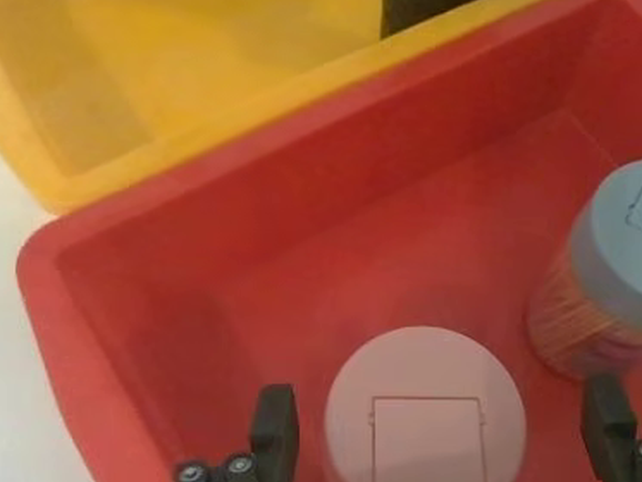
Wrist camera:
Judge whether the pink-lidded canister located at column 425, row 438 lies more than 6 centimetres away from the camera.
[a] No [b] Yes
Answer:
b
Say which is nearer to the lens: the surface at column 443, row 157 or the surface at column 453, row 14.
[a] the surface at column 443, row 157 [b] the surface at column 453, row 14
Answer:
b
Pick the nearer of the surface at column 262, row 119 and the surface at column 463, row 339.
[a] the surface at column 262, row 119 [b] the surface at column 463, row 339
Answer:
b
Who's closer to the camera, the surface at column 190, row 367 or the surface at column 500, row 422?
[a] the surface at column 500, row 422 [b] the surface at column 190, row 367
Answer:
a
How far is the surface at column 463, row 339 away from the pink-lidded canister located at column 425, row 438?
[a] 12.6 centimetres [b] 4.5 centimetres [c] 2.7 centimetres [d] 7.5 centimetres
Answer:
c
